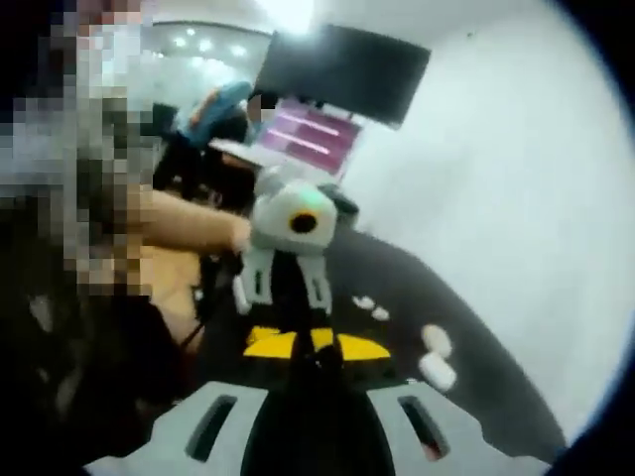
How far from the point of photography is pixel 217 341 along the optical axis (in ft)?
0.482

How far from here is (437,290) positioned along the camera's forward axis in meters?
0.523

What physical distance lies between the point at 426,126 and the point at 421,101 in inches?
9.37

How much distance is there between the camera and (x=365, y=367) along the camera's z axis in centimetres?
7.1

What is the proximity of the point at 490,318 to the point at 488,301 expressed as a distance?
55mm

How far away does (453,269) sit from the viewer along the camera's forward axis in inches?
25.07

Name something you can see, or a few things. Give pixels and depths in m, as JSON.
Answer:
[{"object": "bare forearm", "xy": [184, 223], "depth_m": 0.225}, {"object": "dark monitor", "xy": [343, 70], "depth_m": 0.549}, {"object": "lit screen", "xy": [310, 134], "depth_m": 0.687}]

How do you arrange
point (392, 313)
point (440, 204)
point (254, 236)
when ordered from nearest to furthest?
point (254, 236) → point (392, 313) → point (440, 204)

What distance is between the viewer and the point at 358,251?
52.5 cm

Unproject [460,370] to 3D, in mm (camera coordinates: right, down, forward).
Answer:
(219, 200, 218)

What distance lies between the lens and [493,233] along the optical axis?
0.509 meters

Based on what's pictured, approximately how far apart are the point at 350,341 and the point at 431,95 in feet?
4.449

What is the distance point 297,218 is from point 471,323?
1.728ft

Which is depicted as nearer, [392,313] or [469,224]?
[392,313]

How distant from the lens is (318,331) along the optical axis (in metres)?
0.159

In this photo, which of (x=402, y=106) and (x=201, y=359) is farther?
(x=402, y=106)

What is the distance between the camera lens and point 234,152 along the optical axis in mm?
540

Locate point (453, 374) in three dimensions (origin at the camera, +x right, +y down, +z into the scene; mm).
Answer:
(172, 170, 182)
